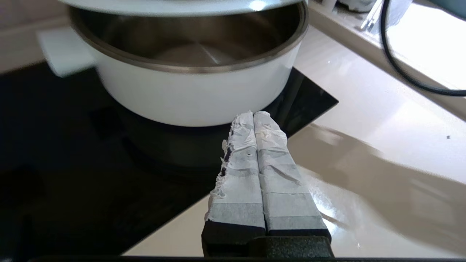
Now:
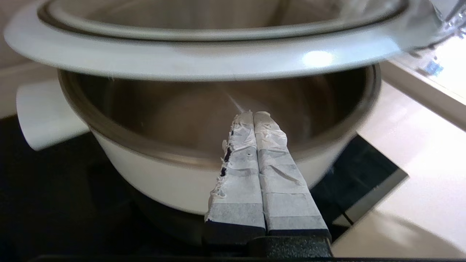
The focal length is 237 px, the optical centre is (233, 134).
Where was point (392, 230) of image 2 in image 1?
[324, 136]
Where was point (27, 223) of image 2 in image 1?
[53, 139]
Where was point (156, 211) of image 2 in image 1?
[150, 128]
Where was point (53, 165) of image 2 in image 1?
[65, 101]
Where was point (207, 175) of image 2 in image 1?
[186, 81]
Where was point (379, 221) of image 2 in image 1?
[316, 130]
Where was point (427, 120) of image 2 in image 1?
[361, 65]
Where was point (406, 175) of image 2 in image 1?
[336, 101]
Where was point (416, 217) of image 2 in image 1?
[342, 127]
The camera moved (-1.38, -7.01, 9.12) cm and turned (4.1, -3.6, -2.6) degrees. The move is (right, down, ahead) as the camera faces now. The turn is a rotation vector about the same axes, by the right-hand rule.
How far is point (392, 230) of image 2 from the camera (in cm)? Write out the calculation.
In image 1: (324, 136)
Lens distortion: small
With the camera's turn undone = (324, 136) rotated by (-4.1, 3.6, 2.6) degrees = (341, 158)
Shift in y = 158 − 230 = -72 px
Pixels from centre = 158 − 134 = 24 px
Depth = (focal length × move down − pixels from centre × move ahead) ÷ shift = (237 × (-7.01) − 24 × 9.12) ÷ (-72) = (-1661.37 − 218.88) ÷ (-72) = -1880.25 ÷ (-72) = 26.1 cm
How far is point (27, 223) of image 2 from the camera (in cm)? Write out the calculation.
In image 1: (53, 139)
Lens distortion: small
With the camera's turn undone = (53, 139) rotated by (-4.1, 3.6, 2.6) degrees = (75, 148)
Shift in y = 148 − 223 = -75 px
Pixels from centre = 148 − 134 = 14 px
Depth = (focal length × move down − pixels from centre × move ahead) ÷ shift = (237 × (-7.01) − 14 × 9.12) ÷ (-75) = (-1661.37 − 127.68) ÷ (-75) = -1789.05 ÷ (-75) = 23.9 cm
